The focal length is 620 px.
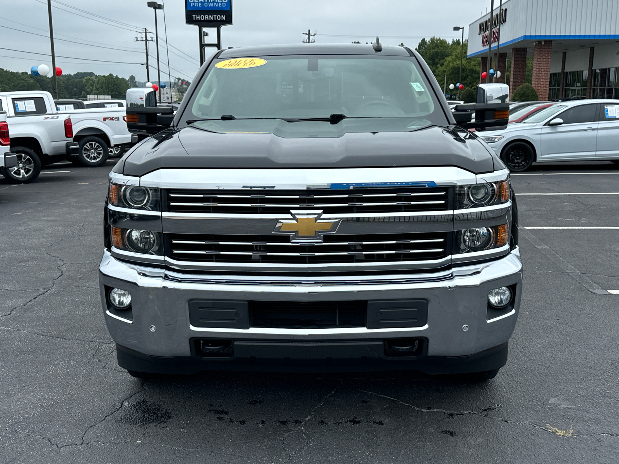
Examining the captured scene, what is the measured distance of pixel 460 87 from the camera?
247 feet

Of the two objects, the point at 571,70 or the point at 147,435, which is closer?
the point at 147,435

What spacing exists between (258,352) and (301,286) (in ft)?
1.18

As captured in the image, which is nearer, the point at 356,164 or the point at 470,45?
the point at 356,164

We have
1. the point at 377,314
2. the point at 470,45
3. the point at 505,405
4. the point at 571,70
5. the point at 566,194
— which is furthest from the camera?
the point at 470,45

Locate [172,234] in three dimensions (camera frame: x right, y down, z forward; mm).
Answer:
(-614, 10, 2801)

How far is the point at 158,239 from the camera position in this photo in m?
2.81

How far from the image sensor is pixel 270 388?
3471 mm

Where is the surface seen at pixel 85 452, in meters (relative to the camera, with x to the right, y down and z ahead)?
(-1.02, 1.00, 2.83)

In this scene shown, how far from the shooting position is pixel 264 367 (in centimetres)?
287

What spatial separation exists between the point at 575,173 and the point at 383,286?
40.4ft

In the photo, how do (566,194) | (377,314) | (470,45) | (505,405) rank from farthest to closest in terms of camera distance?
(470,45) > (566,194) > (505,405) > (377,314)

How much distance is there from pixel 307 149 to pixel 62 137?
13.2m

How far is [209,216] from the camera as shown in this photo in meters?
2.73

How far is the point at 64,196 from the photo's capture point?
11445 millimetres

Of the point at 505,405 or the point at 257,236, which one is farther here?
the point at 505,405

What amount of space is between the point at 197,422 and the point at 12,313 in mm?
2464

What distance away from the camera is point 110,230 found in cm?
297

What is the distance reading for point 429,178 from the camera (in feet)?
8.89

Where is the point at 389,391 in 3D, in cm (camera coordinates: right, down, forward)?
(44, 87, 343)

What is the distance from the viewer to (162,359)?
114 inches

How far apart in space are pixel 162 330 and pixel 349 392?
1.17 meters

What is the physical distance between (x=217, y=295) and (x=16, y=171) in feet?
41.1
